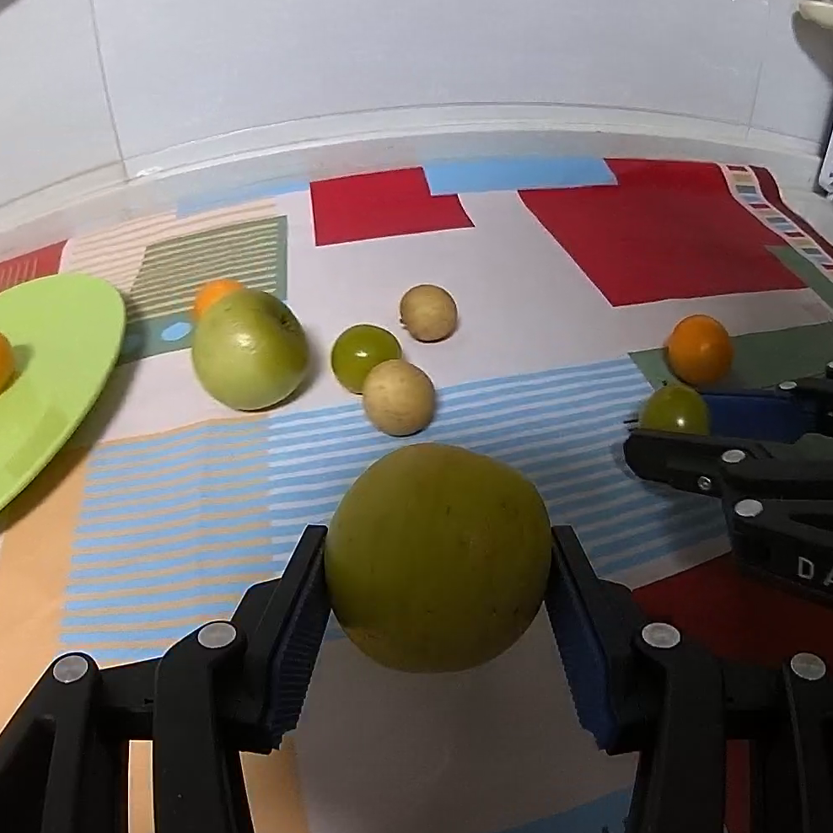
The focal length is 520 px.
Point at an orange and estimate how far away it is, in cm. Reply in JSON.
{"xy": [698, 352], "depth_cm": 21.0}
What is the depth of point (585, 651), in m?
0.078
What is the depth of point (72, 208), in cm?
31.7
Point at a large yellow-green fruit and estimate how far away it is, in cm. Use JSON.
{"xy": [441, 538], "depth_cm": 9.1}
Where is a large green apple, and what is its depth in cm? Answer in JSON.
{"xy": [249, 347], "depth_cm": 18.7}
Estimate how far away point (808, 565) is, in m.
0.088
